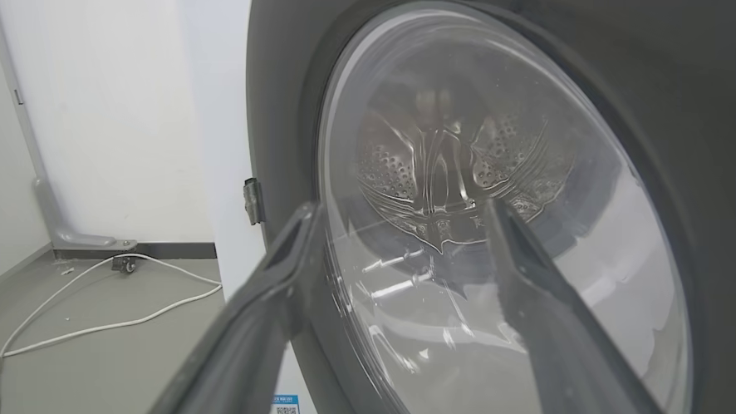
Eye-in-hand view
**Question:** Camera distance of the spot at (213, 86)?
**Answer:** I'd say 16 in.

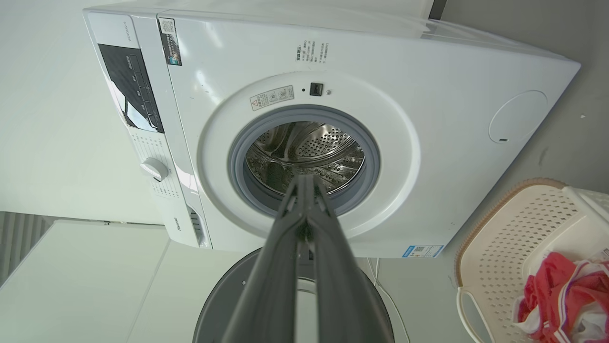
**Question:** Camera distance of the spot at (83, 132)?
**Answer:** I'd say 40 in.

